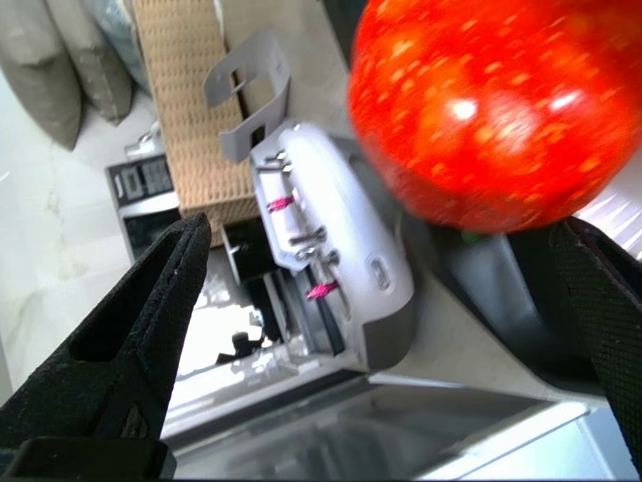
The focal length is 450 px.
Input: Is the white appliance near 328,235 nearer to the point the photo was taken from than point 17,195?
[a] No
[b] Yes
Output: b
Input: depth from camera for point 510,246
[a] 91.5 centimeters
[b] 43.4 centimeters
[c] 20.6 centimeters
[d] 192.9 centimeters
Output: c
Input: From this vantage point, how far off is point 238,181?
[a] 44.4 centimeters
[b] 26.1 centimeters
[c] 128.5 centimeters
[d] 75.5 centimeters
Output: d
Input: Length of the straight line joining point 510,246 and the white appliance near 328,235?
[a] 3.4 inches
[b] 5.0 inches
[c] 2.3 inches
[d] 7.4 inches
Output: b
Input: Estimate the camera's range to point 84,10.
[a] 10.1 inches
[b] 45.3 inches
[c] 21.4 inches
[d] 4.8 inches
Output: b
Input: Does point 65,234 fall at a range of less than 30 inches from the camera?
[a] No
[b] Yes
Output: a
